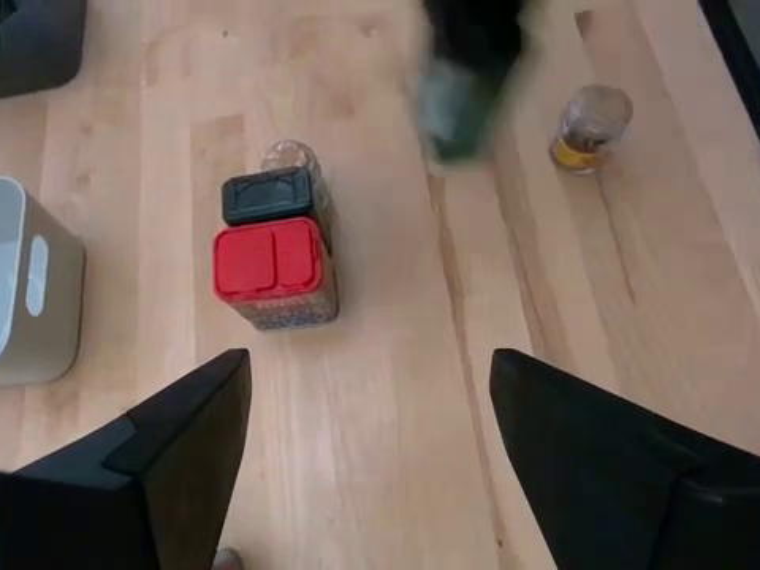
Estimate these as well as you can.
For alignment with the small jar located at 599,110, would you move the gripper left or right?
(A) right (B) left
A
The small jar located at 599,110 - up or down from the tool axis in the wrist image?
(A) down (B) up
B
In 3D, how far are the fingertips from the red lid?
(A) 19.9 centimetres (B) 10.7 centimetres
A
Is the small jar located at 599,110 beyond where the jaws end up after a 20 centimetres advance along their pointing direction?
(A) Yes (B) No
A
